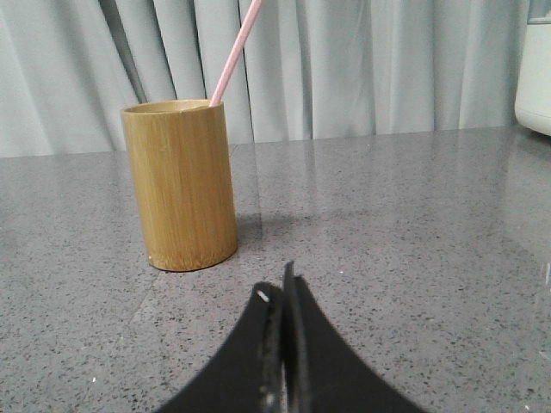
When you look at this picture and think about how far things are from the camera, which would you say is nearer, pixel (130, 385) or the pink chopstick at pixel (232, 56)? Use a full sentence.
Of pixel (130, 385) and the pink chopstick at pixel (232, 56), nearest the camera position is pixel (130, 385).
What's the depth to pixel (275, 274)? Use a full sentence.
The photo places pixel (275, 274) at a depth of 33.6 centimeters.
how far is pixel (154, 177) from the pink chopstick at pixel (232, 56) in real life
Use a full sentence.
The Euclidean distance from the pink chopstick at pixel (232, 56) to pixel (154, 177) measures 11.2 centimeters.
